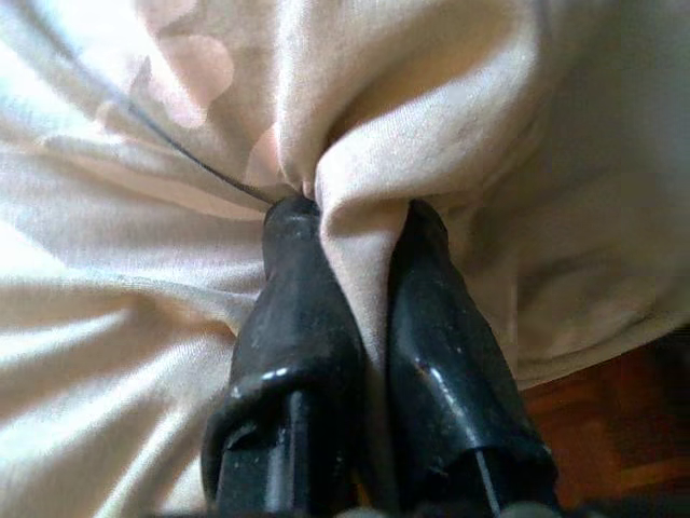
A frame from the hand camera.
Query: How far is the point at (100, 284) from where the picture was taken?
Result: 8.7 centimetres.
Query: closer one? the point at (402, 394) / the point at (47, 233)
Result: The point at (402, 394).
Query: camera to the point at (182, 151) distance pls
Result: 8.4 centimetres.
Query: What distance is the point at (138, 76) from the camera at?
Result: 8.1 centimetres.
